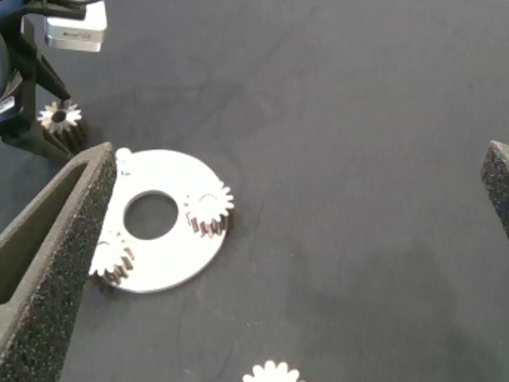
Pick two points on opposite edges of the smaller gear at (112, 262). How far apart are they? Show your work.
True size ≈ 3.9 cm
Opposite edges: (106, 282), (121, 236)
Apparent size = √((121 - 106)² + (282 - 236)²) = 48 px
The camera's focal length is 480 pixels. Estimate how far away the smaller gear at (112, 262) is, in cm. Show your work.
Depth = focal length × true size / apparent size = 480 × 3.9 / 48 = 39.0 cm
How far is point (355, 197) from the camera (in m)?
0.447
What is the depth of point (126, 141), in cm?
48.1
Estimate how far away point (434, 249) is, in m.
0.420
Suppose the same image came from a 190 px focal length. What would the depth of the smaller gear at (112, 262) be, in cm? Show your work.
Depth = focal length × true size / apparent size = 190 × 3.9 / 48 = 15.4 cm
